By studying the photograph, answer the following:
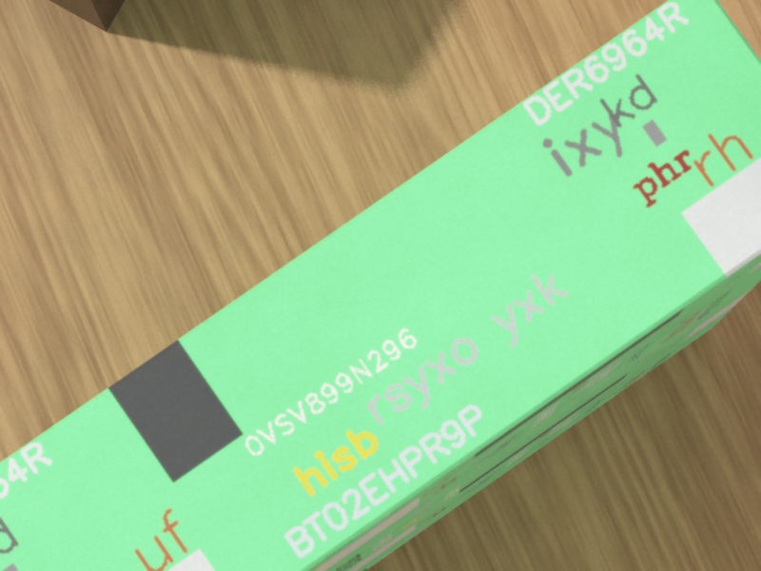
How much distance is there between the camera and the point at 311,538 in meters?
0.614

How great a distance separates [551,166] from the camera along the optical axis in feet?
2.042

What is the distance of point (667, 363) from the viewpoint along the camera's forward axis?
904mm

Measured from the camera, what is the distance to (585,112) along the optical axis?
62.4cm

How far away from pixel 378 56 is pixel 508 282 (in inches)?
11.96

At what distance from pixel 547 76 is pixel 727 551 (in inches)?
5.90

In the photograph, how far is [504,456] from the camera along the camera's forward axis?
0.755m

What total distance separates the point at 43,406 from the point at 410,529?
0.146m

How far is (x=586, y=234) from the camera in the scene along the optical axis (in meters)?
0.621

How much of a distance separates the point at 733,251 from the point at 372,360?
0.076m

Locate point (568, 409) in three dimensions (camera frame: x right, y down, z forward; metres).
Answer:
(0.045, 0.030, 0.741)

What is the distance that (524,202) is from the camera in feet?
2.039

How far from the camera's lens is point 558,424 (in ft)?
2.642

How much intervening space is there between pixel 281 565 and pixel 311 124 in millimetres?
317

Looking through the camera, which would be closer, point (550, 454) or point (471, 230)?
point (471, 230)

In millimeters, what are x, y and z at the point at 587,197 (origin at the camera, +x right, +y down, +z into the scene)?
(42, -18, 622)

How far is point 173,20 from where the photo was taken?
0.916 m

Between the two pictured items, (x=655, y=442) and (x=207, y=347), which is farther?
(x=655, y=442)

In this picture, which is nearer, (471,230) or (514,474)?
(471,230)

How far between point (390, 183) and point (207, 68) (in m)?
0.064

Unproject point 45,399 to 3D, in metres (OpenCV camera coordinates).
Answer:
(-0.099, 0.033, 0.904)
